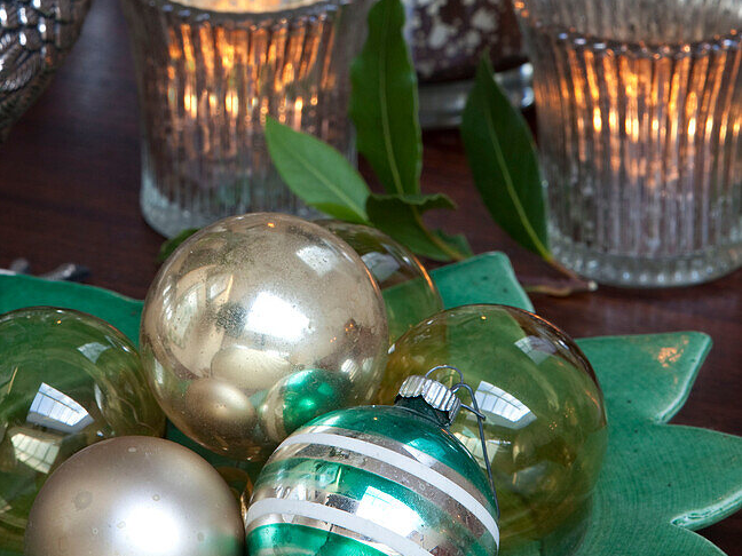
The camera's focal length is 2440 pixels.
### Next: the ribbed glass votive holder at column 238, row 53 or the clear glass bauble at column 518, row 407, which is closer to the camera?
The clear glass bauble.

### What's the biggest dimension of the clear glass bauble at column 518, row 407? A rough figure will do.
About 0.05m.

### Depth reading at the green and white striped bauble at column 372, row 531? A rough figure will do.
About 0.49m.

